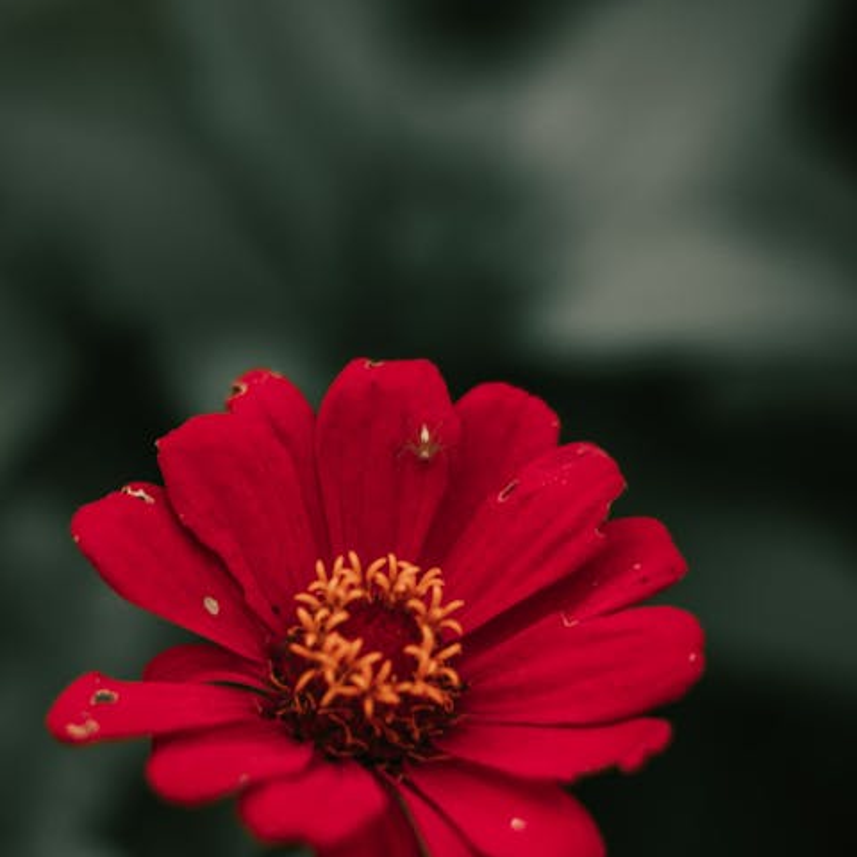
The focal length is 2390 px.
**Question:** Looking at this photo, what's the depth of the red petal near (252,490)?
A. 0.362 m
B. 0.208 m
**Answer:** B. 0.208 m

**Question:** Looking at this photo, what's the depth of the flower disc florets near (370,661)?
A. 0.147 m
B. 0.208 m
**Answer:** B. 0.208 m

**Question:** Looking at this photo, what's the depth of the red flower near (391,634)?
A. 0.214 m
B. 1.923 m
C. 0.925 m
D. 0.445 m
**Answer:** A. 0.214 m

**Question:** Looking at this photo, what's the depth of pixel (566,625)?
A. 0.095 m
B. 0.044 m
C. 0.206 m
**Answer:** C. 0.206 m

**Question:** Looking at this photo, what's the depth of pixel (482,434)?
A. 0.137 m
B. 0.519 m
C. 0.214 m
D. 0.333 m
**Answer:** C. 0.214 m

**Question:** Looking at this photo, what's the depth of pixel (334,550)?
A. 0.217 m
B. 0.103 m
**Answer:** A. 0.217 m

